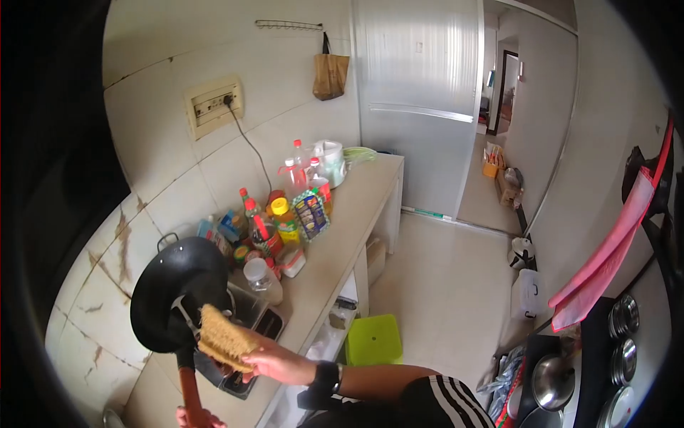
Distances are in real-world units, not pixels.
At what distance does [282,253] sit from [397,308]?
3.319ft

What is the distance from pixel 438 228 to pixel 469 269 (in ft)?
1.640

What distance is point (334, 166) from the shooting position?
98.6 centimetres

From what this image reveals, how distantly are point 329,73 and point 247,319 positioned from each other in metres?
1.245

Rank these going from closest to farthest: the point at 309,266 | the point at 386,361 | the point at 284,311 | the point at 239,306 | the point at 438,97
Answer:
the point at 239,306, the point at 284,311, the point at 309,266, the point at 386,361, the point at 438,97

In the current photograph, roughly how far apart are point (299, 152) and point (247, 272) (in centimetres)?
51.2

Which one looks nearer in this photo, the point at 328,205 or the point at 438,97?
the point at 328,205

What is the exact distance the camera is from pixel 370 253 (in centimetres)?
141.6

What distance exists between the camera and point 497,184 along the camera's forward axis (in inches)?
86.04

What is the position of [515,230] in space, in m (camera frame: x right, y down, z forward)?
(1.513, 0.076, 1.690)

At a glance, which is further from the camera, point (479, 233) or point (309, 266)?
point (479, 233)

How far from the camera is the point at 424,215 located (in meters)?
1.992

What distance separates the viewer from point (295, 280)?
692 millimetres

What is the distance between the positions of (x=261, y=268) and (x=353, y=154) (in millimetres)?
879

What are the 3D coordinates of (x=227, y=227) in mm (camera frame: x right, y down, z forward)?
(-499, 17, 749)

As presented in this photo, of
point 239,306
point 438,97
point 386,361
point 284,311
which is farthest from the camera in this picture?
point 438,97

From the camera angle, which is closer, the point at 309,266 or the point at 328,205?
the point at 309,266

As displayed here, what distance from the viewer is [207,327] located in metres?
0.266

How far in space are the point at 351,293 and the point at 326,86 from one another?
3.598 feet

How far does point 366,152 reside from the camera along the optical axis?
4.076ft

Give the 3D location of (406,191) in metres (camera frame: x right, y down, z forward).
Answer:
(0.469, -0.294, 2.005)

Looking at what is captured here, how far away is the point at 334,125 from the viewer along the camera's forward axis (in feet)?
4.606

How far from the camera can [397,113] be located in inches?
58.98
